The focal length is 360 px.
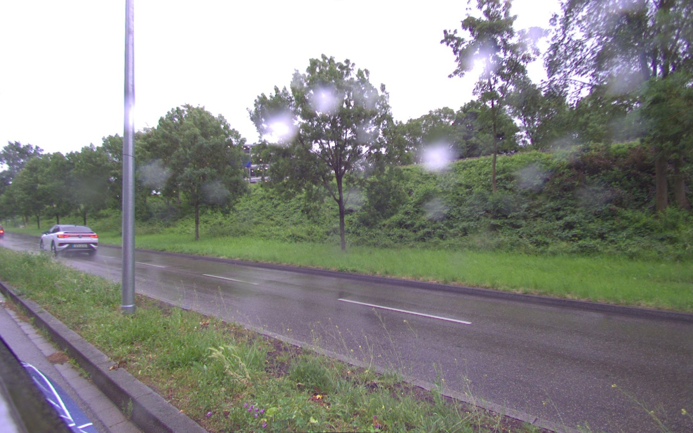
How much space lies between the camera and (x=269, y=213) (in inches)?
1251

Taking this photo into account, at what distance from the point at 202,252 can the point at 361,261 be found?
1027 cm

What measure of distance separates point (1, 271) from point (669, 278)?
1704 centimetres

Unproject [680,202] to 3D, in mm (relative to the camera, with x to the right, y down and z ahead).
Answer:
(13325, -475, 14121)

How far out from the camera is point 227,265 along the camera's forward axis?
1639cm

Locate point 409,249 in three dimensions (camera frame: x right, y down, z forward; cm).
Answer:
(331, 160, 1738)

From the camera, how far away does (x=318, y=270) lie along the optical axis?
12.7 meters

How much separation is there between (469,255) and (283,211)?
63.1ft

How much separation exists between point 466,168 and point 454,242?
10.0m

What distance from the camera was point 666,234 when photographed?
1314cm

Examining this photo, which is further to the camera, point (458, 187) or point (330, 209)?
point (330, 209)

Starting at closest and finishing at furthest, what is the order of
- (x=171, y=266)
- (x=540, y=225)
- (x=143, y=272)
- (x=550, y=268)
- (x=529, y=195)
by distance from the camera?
(x=550, y=268) < (x=143, y=272) < (x=171, y=266) < (x=540, y=225) < (x=529, y=195)

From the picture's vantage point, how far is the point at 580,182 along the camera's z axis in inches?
688

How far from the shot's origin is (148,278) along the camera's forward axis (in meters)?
10.6

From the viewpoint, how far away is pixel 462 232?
18.1 m

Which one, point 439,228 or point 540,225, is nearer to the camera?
point 540,225

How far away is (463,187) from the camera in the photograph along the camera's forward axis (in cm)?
2287

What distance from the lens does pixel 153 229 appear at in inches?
1491

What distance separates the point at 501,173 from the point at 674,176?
8284mm

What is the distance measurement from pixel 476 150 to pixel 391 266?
3965 centimetres

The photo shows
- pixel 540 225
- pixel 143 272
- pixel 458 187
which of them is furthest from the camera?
pixel 458 187

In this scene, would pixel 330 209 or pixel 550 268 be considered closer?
pixel 550 268

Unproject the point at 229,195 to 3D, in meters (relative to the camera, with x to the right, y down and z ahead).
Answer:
(-7.74, -1.31, 24.83)
